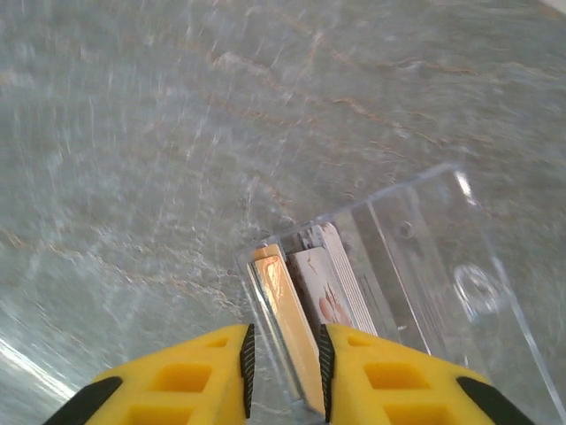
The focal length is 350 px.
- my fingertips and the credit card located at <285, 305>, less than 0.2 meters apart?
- yep
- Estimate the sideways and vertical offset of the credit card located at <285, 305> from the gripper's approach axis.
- 0.001 meters to the left / 0.053 meters down
